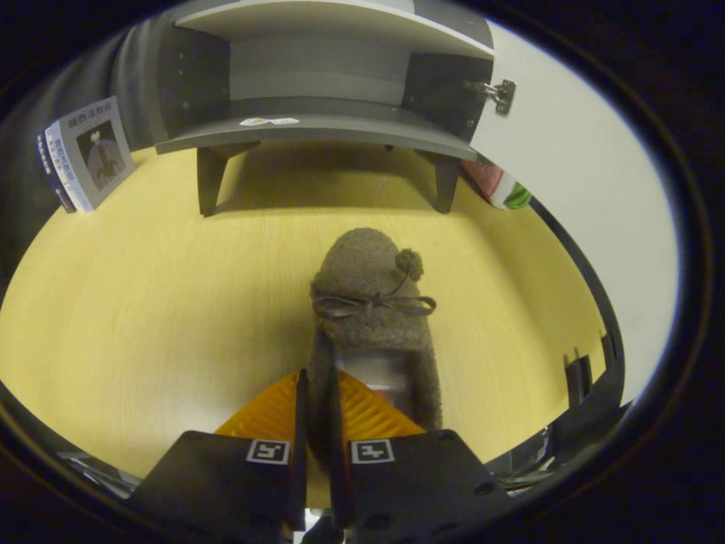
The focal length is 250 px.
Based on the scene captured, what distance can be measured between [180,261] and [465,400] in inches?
13.31

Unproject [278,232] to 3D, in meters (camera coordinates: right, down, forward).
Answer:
(-0.094, -0.053, 0.265)

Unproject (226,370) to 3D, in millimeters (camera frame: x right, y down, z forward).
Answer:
(-111, 95, 168)

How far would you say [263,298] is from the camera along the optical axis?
8.46 inches

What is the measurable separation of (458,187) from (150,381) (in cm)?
55.0

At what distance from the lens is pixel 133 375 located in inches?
5.24

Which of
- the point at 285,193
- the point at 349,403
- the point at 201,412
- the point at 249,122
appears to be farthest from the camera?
the point at 285,193

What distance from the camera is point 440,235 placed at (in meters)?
0.321

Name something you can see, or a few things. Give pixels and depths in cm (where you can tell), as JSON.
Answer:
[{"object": "book", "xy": [87, 155]}, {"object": "shoe cabinet", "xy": [317, 122], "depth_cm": 20.6}, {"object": "fuzzy brown shoe", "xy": [362, 272]}, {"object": "metal hinge", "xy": [498, 92]}, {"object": "small white sticker", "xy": [262, 121], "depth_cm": 19.4}, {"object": "wooden floor", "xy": [136, 317], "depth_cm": 16.5}]

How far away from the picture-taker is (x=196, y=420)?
133 mm

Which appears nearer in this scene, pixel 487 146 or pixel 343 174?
pixel 487 146

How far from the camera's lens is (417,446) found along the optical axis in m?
0.064

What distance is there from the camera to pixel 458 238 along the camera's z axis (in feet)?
1.073

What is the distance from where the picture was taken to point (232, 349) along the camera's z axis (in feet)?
0.590

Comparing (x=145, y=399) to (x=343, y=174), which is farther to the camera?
(x=343, y=174)

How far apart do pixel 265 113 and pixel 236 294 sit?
0.814 feet

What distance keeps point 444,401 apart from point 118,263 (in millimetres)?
401

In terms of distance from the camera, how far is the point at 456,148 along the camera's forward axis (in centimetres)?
24.3
